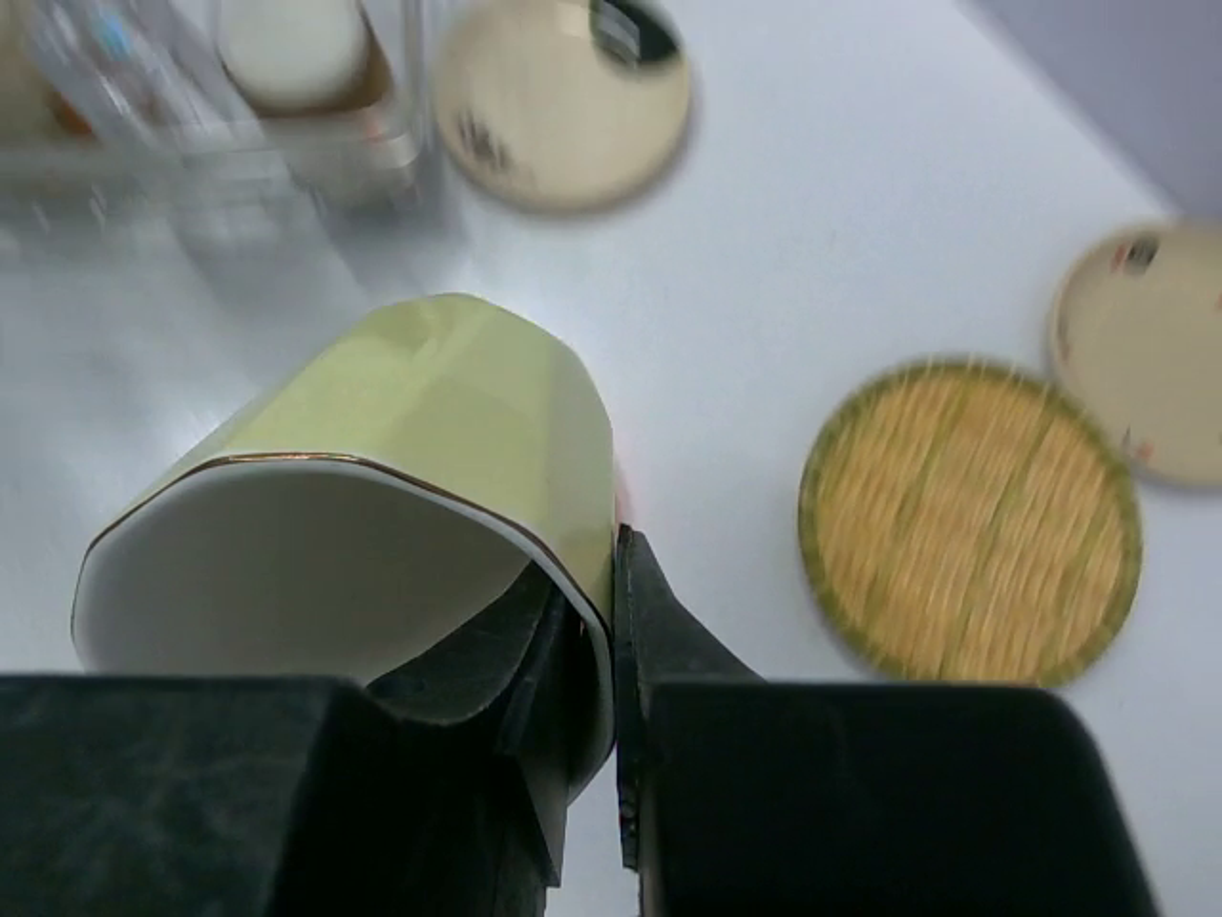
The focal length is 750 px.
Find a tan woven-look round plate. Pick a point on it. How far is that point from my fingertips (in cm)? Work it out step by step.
Where the fingertips would meet: at (599, 548), depth: about 14.9 cm
Tan woven-look round plate: at (969, 530), depth: about 39.5 cm
Ahead = object depth - fingertip depth = 39.5 - 14.9 = 24.6 cm
Right of the fingertips: about 18.6 cm
Down from the fingertips: about 2.1 cm
Straight-line distance = sqrt(ahead^2 + right^2 + down^2) = sqrt(24.6^2 + 18.6^2 + 2.1^2) = 30.9 cm
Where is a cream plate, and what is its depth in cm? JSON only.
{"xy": [1138, 304], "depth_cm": 42.5}
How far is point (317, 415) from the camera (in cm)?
11.2
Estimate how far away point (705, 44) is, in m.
0.460
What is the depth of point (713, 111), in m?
0.451
